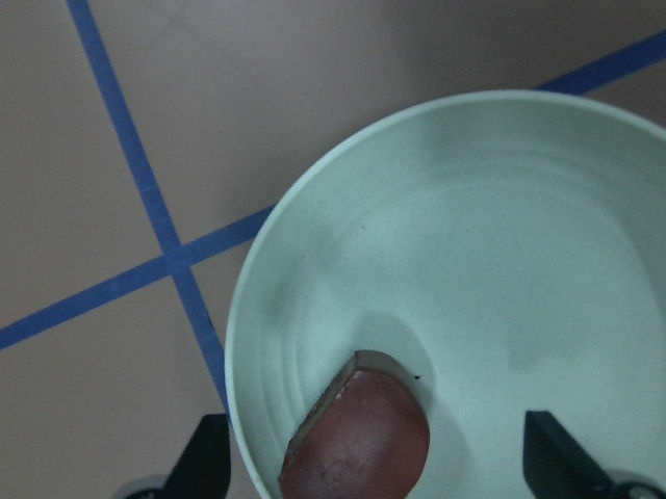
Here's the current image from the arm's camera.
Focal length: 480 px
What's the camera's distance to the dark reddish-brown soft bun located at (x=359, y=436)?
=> approx. 16.5 cm
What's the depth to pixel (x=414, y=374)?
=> approx. 19.5 cm
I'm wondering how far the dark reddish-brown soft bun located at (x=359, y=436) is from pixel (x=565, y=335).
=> approx. 8.8 cm
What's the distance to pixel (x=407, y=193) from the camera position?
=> approx. 19.1 cm
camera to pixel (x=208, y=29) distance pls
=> approx. 20.8 cm
